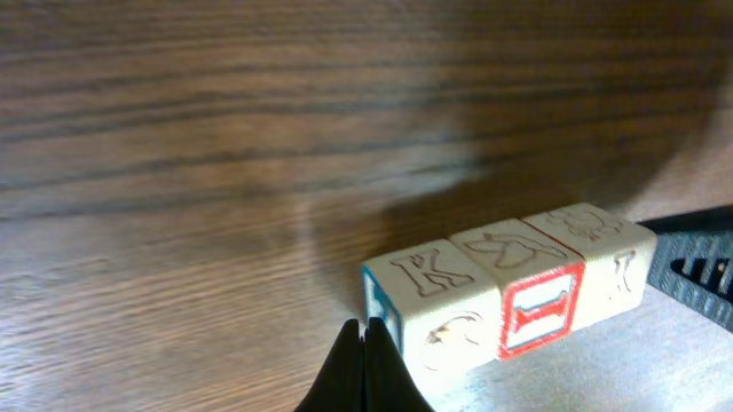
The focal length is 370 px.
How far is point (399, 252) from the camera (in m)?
0.12
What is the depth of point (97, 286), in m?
0.09
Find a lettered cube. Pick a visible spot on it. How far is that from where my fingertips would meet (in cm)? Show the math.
Where the fingertips would meet: pixel (363, 338), depth: about 9.5 cm
Lettered cube: pixel (614, 244), depth: about 11.6 cm
Ahead = object depth - fingertip depth = 11.6 - 9.5 = 2.1 cm
Right of the fingertips: about 7.9 cm
Down from the fingertips: about -2.2 cm
Straight-line distance = sqrt(ahead^2 + right^2 + down^2) = sqrt(2.1^2 + 7.9^2 + (-2.2)^2) = 8.5 cm
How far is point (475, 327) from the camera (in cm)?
10.4
